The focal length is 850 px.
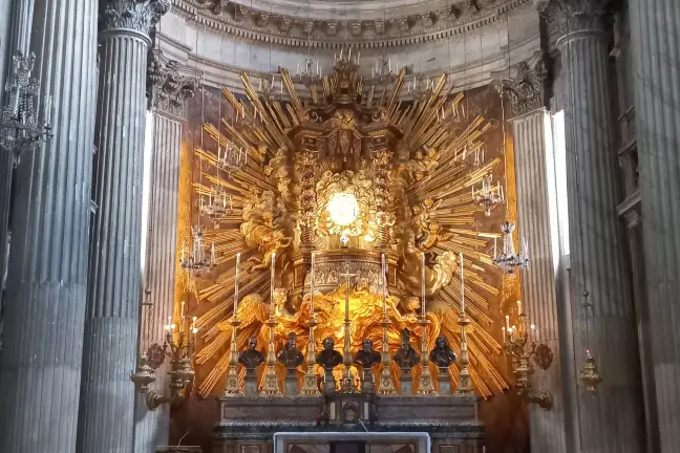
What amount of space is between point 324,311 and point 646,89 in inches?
283

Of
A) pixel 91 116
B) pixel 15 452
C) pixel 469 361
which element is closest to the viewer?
pixel 15 452

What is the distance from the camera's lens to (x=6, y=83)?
25.0ft

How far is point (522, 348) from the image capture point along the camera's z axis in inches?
510

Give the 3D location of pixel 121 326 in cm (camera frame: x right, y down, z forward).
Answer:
(-284, 130, 1096)

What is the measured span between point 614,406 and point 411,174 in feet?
21.3

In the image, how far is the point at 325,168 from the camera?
15648 millimetres

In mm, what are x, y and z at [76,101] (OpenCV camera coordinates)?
(-2726, -1295, 8705)

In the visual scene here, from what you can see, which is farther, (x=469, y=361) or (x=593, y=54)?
(x=469, y=361)

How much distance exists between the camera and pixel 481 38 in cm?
1601

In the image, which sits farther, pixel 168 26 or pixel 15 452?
pixel 168 26

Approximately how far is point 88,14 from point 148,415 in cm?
641

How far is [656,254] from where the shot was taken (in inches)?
337

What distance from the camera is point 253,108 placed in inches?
636

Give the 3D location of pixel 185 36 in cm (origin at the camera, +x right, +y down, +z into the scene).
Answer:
(-282, -347, 1538)

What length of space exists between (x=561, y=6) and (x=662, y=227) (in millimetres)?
4962

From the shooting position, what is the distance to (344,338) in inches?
544

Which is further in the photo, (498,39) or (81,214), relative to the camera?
(498,39)

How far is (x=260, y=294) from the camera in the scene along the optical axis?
15.2 metres

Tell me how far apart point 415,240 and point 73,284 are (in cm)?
828

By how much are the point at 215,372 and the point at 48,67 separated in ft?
23.7

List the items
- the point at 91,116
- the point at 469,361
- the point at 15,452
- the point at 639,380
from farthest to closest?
the point at 469,361
the point at 639,380
the point at 91,116
the point at 15,452

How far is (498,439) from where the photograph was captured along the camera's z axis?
14.1m
